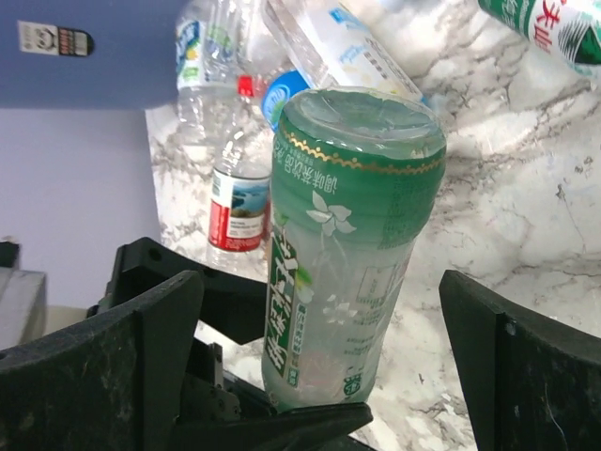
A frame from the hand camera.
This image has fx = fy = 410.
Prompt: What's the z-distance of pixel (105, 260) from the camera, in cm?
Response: 78.1 centimeters

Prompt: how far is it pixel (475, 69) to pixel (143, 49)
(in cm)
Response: 42.5 centimeters

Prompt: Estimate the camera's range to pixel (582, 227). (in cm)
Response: 23.3 centimeters

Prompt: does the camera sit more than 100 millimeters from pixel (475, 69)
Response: yep

